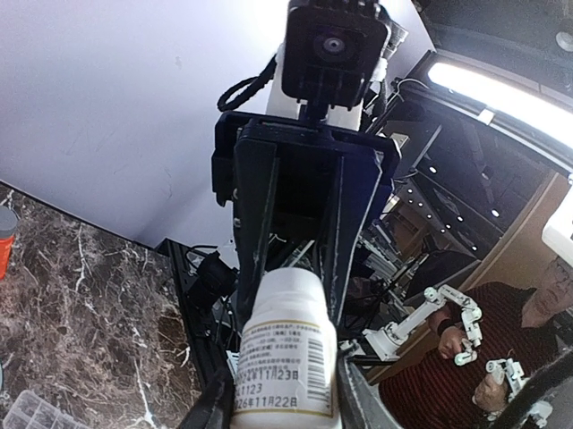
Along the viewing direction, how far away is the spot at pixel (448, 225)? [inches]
191in.
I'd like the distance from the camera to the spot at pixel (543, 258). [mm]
1717mm.
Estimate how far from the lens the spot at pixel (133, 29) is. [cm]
48cm.
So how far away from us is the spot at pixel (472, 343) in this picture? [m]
0.80m.
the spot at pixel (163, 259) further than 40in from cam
No.
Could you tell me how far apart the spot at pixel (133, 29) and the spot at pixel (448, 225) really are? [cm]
549cm.
